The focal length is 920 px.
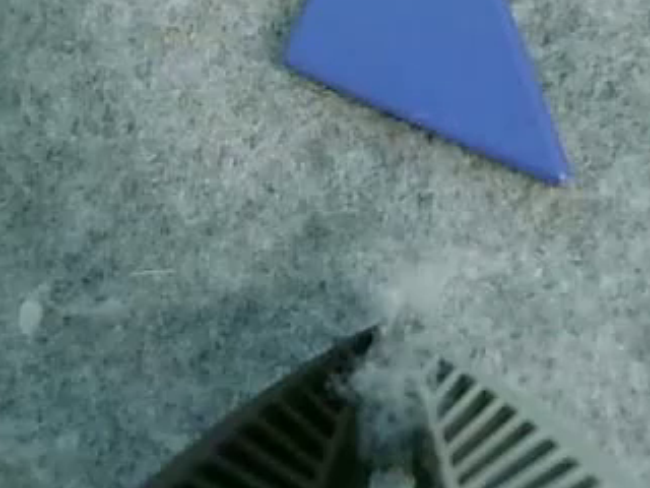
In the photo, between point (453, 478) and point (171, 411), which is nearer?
point (453, 478)

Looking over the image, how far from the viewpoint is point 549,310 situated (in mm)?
135

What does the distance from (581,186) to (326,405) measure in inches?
2.01

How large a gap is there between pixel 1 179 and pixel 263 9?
0.055 meters

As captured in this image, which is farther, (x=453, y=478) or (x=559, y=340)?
(x=559, y=340)

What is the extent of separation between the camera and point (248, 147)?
5.97 inches

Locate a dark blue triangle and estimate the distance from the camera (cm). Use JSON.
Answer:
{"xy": [429, 19], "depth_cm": 13.5}

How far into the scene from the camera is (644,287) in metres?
0.131

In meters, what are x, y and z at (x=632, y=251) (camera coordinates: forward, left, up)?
(0.131, -0.045, -0.001)

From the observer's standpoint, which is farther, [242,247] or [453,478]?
[242,247]

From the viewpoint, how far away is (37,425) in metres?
0.159

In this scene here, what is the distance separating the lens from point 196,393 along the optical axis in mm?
150

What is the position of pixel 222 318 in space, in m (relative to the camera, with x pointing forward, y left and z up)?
(0.150, 0.016, -0.012)

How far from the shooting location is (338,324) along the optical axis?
5.68 inches

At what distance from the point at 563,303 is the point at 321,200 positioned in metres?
0.041

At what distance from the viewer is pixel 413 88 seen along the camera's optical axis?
135mm

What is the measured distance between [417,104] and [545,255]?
3.0cm

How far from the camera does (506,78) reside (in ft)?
0.428
